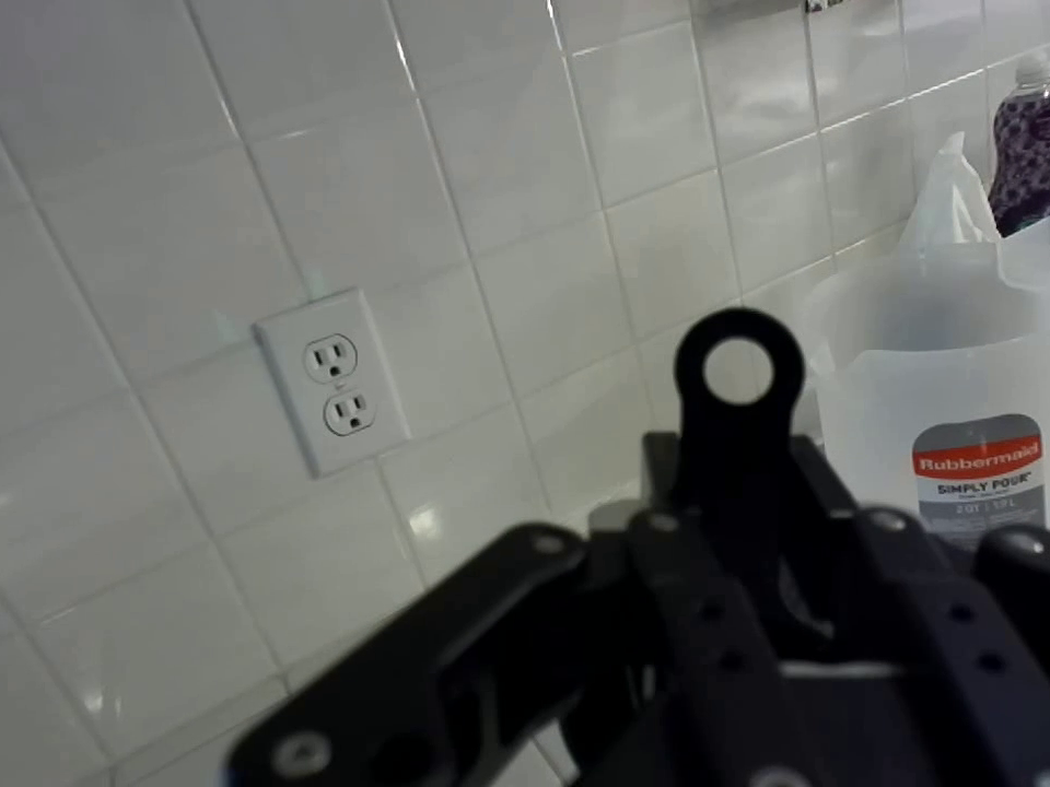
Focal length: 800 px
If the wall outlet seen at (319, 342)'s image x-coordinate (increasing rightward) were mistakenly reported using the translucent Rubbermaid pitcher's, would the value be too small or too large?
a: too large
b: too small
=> a
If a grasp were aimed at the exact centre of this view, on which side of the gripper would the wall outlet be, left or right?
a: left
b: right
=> a
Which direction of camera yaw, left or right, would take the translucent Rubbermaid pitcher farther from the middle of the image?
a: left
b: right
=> a
